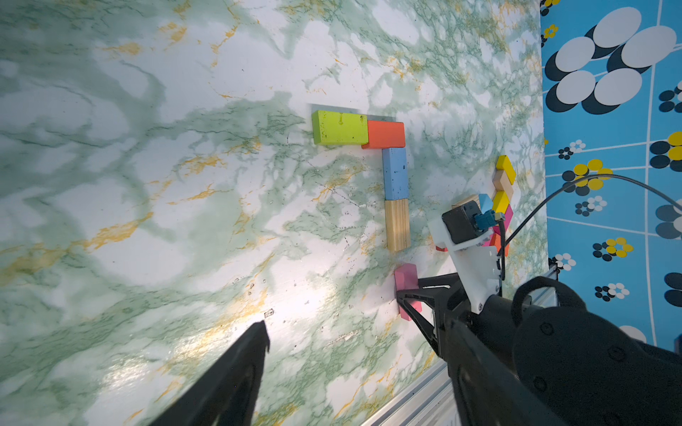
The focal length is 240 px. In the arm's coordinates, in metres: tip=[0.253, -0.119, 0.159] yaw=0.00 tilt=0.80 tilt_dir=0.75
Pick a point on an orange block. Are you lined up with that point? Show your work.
Orange block: pixel (387, 132)
Spot straight below the gripper: (253, 267)
Error right in the picture ~ 0.144 m
Error up in the picture ~ 0.132 m
Picture right, in the arm's axes = (cos(yaw), sin(yaw)) = (cos(0.00), sin(0.00)) = (1.000, 0.000)
Picture up, in the arm's axes = (-sin(yaw), cos(yaw)) = (0.000, 1.000)
Move = error right * picture right + error up * picture up = 0.144 * (1.000, 0.000) + 0.132 * (0.000, 1.000) = (0.144, 0.132) m
Target = tip + move = (0.253, -0.119) + (0.144, 0.132) = (0.397, 0.013) m
Length of the move = sqrt(0.144**2 + 0.132**2) = 0.195 m
Lined up (within 0.02 m)? 0.195 >= 0.02, so no
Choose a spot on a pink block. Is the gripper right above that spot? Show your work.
Pink block: pixel (406, 272)
Spot straight below the gripper: (253, 267)
Error right in the picture ~ 0.179 m
Error up in the picture ~ -0.028 m
Picture right, in the arm's axes = (cos(yaw), sin(yaw)) = (cos(0.00), sin(0.00)) = (1.000, 0.000)
Picture up, in the arm's axes = (-sin(yaw), cos(yaw)) = (0.000, 1.000)
Move = error right * picture right + error up * picture up = 0.179 * (1.000, 0.000) + (-0.028) * (0.000, 1.000) = (0.179, -0.028) m
Target = tip + move = (0.253, -0.119) + (0.179, -0.028) = (0.432, -0.147) m
Length of the move = sqrt(0.179**2 + (-0.028)**2) = 0.181 m
Lined up (within 0.02 m)? 0.181 >= 0.02, so no
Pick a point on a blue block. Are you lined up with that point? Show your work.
Blue block: pixel (394, 156)
Spot straight below the gripper: (253, 267)
Error right in the picture ~ 0.158 m
Error up in the picture ~ 0.108 m
Picture right, in the arm's axes = (cos(yaw), sin(yaw)) = (cos(0.00), sin(0.00)) = (1.000, 0.000)
Picture up, in the arm's axes = (-sin(yaw), cos(yaw)) = (0.000, 1.000)
Move = error right * picture right + error up * picture up = 0.158 * (1.000, 0.000) + 0.108 * (0.000, 1.000) = (0.158, 0.108) m
Target = tip + move = (0.253, -0.119) + (0.158, 0.108) = (0.411, -0.011) m
Length of the move = sqrt(0.158**2 + 0.108**2) = 0.191 m
Lined up (within 0.02 m)? 0.191 >= 0.02, so no
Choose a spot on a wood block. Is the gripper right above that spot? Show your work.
Wood block: pixel (399, 238)
Spot straight below the gripper: (253, 267)
Error right in the picture ~ 0.168 m
Error up in the picture ~ 0.013 m
Picture right, in the arm's axes = (cos(yaw), sin(yaw)) = (cos(0.00), sin(0.00)) = (1.000, 0.000)
Picture up, in the arm's axes = (-sin(yaw), cos(yaw)) = (0.000, 1.000)
Move = error right * picture right + error up * picture up = 0.168 * (1.000, 0.000) + 0.013 * (0.000, 1.000) = (0.168, 0.013) m
Target = tip + move = (0.253, -0.119) + (0.168, 0.013) = (0.421, -0.106) m
Length of the move = sqrt(0.168**2 + 0.013**2) = 0.169 m
Lined up (within 0.02 m)? 0.169 >= 0.02, so no
